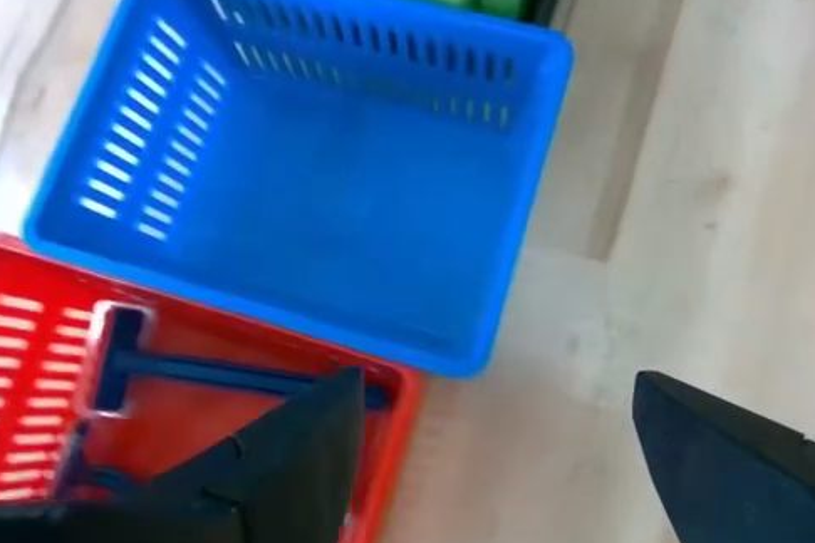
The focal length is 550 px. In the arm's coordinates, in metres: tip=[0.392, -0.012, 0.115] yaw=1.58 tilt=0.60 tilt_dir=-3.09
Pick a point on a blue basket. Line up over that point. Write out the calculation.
Blue basket: pixel (290, 180)
Where the gripper would land: (486, 412)
Error right in the picture: about -0.080 m
Error up in the picture: about 0.095 m
Picture right, in the arm's axes = (cos(yaw), sin(yaw)) = (cos(1.58), sin(1.58)) = (-0.009, 1.000)
Picture up, in the arm's axes = (-sin(yaw), cos(yaw)) = (-1.000, -0.009)
Move = error right * picture right + error up * picture up = -0.080 * (-0.009, 1.000) + 0.095 * (-1.000, -0.009) = (-0.094, -0.081) m
Goal = tip + move = (0.392, -0.012) + (-0.094, -0.081) = (0.298, -0.093) m
Length of the move = sqrt((-0.094)^2 + (-0.081)^2) = 0.124 m
Lined up to begin with (within 0.02 m)? 0.124 >= 0.02, so no
